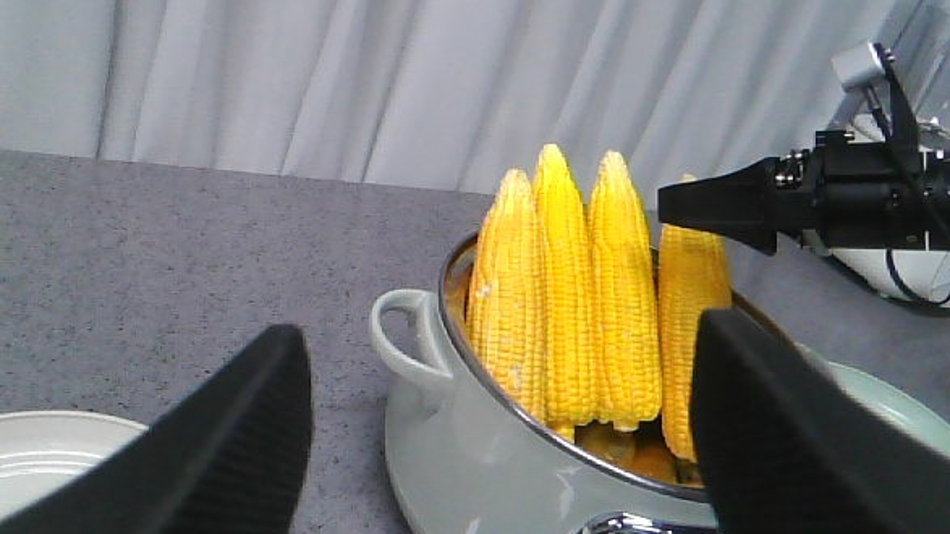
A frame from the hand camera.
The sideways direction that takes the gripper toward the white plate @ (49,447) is left.
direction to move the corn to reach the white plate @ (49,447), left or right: left
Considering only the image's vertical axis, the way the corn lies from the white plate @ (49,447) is up.
